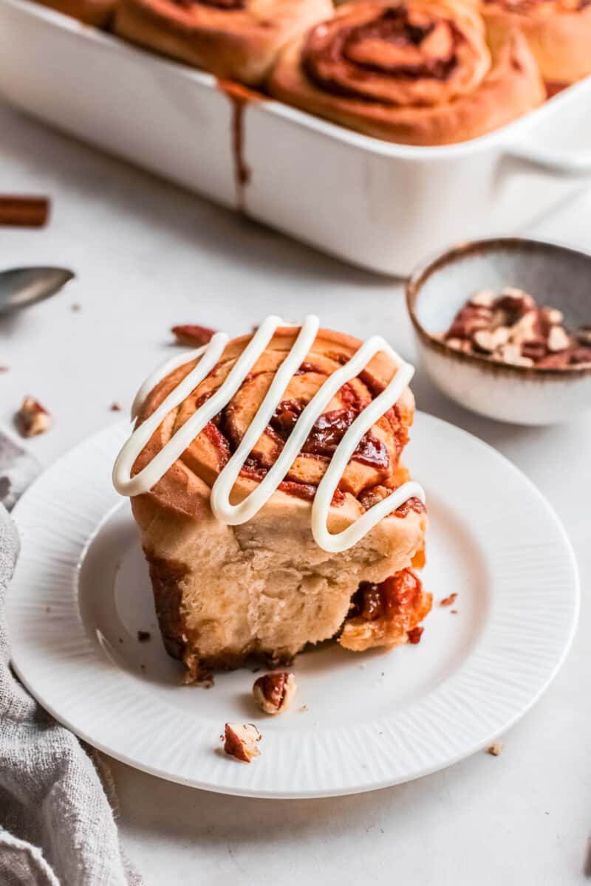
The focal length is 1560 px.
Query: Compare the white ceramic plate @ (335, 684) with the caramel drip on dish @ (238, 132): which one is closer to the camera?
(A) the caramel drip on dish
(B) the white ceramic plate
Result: (B) the white ceramic plate
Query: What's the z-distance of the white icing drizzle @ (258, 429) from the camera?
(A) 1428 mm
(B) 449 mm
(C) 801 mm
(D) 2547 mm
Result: (B) 449 mm
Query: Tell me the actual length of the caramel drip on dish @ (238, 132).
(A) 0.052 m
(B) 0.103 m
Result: (A) 0.052 m
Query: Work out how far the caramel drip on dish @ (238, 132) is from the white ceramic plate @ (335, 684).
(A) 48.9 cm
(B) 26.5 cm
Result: (B) 26.5 cm
